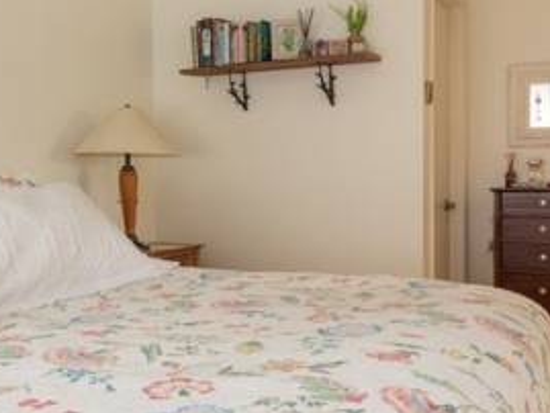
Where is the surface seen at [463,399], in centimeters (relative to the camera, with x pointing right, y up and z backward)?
(26, -27, -125)

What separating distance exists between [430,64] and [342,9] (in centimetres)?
45

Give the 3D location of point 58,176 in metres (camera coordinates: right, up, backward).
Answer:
(-0.90, 0.12, -3.30)

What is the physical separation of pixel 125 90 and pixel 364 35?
3.63 feet

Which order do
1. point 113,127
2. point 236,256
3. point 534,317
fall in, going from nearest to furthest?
point 534,317 → point 113,127 → point 236,256

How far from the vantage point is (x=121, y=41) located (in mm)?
3776

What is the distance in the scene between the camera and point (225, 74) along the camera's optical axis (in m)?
3.89

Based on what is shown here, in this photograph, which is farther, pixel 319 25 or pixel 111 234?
pixel 319 25

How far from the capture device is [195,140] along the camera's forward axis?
4045 mm

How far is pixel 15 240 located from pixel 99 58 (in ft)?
5.95

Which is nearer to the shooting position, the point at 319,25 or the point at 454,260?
the point at 319,25

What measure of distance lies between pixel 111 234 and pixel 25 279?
466 millimetres

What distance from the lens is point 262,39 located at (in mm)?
3706

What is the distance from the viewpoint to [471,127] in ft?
15.0

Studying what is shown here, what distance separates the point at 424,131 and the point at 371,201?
0.37 m

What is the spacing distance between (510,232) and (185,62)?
1.74 meters

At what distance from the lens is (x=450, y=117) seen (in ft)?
14.2

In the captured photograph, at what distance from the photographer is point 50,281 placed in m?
2.02

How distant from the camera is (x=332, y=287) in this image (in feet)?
7.32

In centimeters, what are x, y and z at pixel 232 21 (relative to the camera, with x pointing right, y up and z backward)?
(-21, 87, -387)

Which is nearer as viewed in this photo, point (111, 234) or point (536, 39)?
point (111, 234)

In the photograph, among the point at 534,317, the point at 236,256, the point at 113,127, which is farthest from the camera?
the point at 236,256

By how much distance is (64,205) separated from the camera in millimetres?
2275
